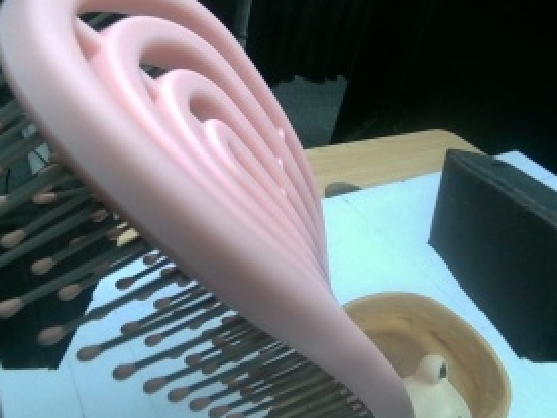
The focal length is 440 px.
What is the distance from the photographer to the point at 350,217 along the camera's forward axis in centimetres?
36.2

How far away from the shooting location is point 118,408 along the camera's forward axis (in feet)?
0.662

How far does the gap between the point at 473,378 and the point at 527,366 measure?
12.6cm

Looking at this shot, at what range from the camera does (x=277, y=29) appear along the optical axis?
2122 millimetres

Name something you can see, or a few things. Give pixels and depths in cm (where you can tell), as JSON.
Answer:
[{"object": "cup", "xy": [471, 364], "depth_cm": 18.5}, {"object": "bristles", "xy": [57, 265]}]

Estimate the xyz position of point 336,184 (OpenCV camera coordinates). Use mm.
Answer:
(54, -23, 422)

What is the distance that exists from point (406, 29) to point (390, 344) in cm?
131.6

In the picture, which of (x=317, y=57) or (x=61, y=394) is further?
(x=317, y=57)

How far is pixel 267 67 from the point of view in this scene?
7.348ft

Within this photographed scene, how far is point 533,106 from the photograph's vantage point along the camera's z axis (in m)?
1.201

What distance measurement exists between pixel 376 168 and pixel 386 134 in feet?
3.708

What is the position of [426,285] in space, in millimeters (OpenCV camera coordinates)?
(104, 54, 317)

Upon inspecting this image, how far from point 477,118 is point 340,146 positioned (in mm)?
1019

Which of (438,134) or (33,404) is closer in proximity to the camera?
(33,404)

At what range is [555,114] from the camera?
1.159 meters

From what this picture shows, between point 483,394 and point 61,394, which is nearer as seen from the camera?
point 483,394

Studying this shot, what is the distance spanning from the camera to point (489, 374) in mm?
177

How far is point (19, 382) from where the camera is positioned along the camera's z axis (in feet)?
0.655
